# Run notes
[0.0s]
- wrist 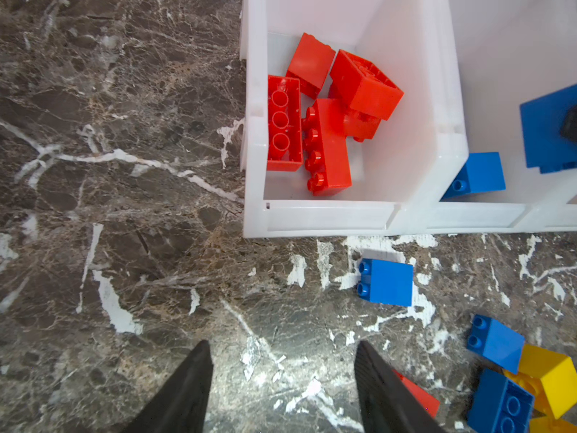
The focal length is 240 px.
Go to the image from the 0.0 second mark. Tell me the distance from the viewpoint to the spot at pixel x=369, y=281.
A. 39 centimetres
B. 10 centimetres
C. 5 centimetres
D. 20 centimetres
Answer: D
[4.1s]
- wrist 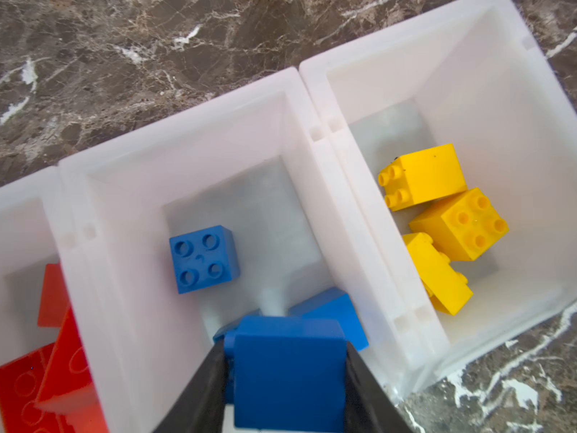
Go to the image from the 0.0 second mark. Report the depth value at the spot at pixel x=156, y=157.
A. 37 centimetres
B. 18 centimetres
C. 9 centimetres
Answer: B
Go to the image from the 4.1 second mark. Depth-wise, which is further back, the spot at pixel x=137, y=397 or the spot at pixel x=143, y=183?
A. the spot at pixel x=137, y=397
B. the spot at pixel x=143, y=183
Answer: B
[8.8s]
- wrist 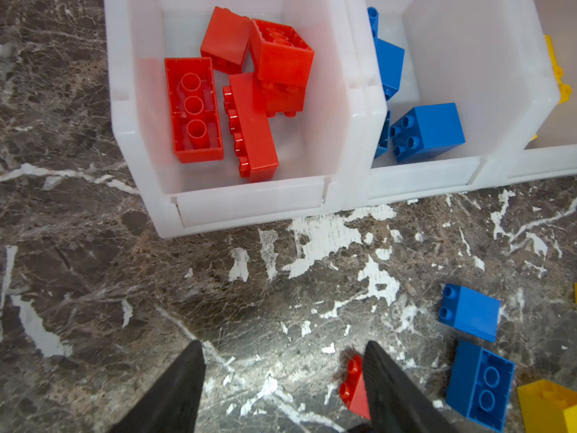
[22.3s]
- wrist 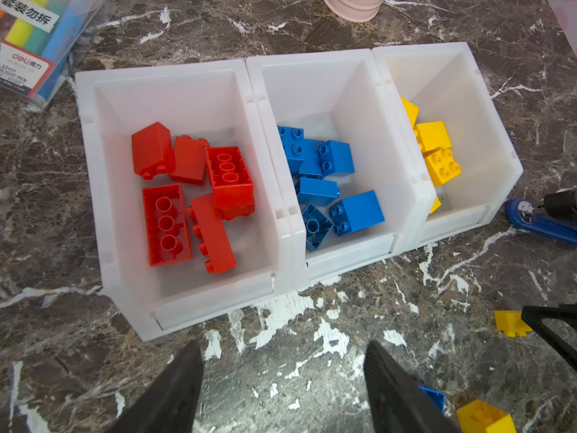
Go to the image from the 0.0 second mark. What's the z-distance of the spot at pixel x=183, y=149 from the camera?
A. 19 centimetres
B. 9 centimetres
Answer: A
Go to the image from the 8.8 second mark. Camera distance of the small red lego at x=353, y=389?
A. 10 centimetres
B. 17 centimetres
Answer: B
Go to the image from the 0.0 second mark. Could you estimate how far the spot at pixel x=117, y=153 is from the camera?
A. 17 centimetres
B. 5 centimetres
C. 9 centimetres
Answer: A
